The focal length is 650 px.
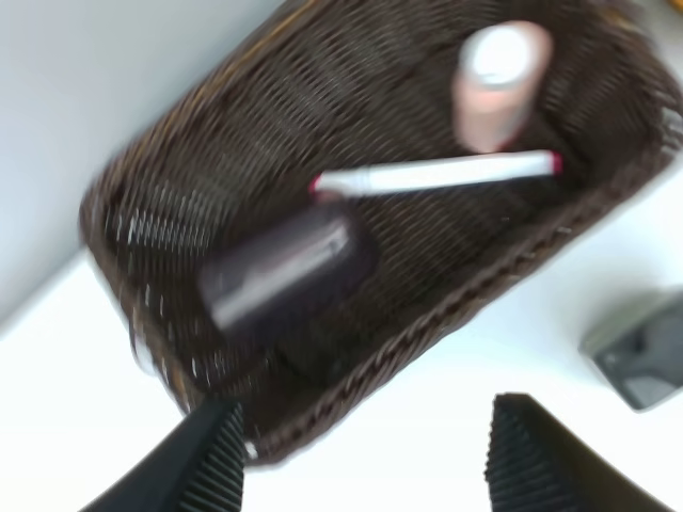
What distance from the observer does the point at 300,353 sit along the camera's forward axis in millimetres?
431

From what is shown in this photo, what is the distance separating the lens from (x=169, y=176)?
1.285 ft

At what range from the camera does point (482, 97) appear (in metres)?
0.318

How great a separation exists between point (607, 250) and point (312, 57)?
8.36 inches

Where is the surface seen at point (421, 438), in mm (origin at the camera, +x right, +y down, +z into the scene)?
(52, 120, 419)

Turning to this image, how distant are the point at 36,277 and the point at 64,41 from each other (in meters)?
0.229

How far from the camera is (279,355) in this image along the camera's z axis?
432mm

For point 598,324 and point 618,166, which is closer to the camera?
point 618,166

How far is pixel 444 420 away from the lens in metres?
0.417

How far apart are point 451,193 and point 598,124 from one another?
0.095 metres

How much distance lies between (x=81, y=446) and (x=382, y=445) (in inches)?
8.92

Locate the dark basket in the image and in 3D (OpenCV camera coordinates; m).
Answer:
(447,308), at (0.053, 0.028, 0.323)

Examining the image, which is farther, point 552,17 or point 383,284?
point 383,284

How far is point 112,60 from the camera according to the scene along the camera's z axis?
0.360 m

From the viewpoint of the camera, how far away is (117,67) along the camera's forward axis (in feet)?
1.206

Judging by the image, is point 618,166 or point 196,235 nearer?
point 618,166

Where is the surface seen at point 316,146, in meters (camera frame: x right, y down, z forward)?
(-0.016, -0.072, 0.439)

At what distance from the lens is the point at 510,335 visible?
0.410 metres

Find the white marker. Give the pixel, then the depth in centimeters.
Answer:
(439, 173), 39.7 centimeters
